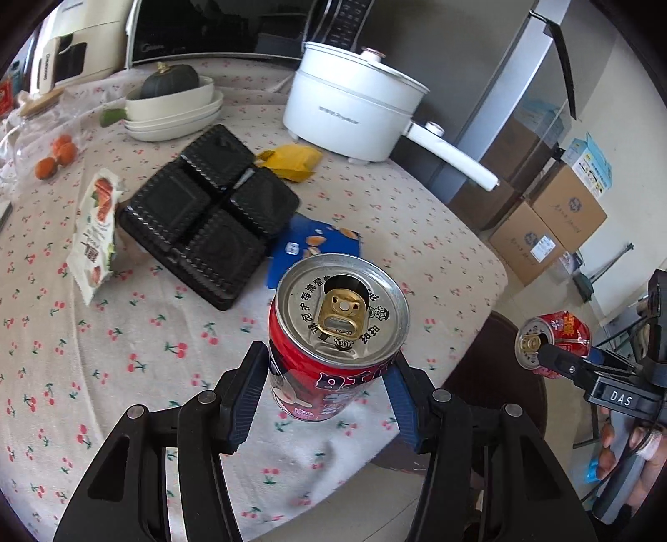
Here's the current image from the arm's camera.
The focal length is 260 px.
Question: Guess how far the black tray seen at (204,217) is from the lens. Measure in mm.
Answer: roughly 159 millimetres

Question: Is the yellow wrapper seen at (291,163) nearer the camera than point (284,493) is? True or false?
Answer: false

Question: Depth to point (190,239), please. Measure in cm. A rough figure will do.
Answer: roughly 15 centimetres

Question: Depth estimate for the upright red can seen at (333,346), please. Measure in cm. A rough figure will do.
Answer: roughly 8 centimetres

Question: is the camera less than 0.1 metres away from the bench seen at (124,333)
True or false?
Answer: false

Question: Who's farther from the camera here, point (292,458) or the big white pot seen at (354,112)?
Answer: the big white pot seen at (354,112)

